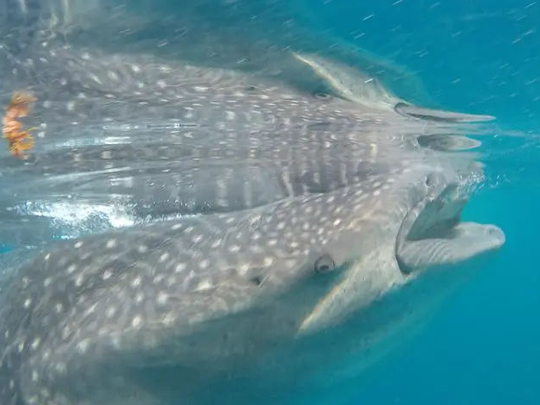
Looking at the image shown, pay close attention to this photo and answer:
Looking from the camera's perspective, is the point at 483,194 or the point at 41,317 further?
the point at 483,194

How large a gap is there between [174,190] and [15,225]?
23.0ft

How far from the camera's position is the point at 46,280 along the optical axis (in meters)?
5.23

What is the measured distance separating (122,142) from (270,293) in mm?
4994

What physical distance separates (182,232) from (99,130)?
330cm

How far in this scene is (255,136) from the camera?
27.1 feet

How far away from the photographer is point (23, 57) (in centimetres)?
579

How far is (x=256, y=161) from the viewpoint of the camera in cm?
819

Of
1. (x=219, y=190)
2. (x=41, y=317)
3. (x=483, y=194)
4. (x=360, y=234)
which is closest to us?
(x=360, y=234)

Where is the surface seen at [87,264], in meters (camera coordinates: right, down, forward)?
(-1.50, 0.51, 5.12)

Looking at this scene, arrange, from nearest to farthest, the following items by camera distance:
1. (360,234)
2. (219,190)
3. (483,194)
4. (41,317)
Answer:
(360,234) → (41,317) → (219,190) → (483,194)

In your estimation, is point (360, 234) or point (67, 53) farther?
point (67, 53)

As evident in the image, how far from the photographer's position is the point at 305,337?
4172 millimetres

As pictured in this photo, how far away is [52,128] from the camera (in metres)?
7.62

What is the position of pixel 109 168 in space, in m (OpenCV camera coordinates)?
(-2.49, -0.53, 9.59)

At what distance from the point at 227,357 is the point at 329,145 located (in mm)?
4201

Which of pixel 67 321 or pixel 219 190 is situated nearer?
pixel 67 321

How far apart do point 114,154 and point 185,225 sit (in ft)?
13.2

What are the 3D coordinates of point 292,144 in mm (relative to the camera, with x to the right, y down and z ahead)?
(291, -761, 8186)

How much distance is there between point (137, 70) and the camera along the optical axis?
6.35m

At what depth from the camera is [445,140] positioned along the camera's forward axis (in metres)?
11.6

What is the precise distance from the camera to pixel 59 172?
9.76 meters

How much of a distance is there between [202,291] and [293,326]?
66 cm
